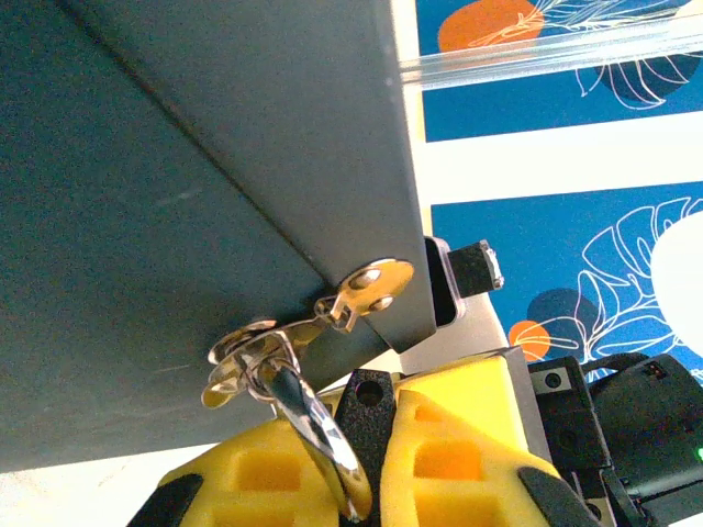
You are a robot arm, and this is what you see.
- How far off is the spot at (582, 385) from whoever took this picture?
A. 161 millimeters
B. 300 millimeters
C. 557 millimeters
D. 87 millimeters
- A
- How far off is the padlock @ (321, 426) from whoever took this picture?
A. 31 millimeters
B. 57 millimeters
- B
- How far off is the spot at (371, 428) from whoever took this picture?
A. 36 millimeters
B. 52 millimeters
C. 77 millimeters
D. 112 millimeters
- C
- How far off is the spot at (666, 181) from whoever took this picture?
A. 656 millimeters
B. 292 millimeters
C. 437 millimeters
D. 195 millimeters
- A
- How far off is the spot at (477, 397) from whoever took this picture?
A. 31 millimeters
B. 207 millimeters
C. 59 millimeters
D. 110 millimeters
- D
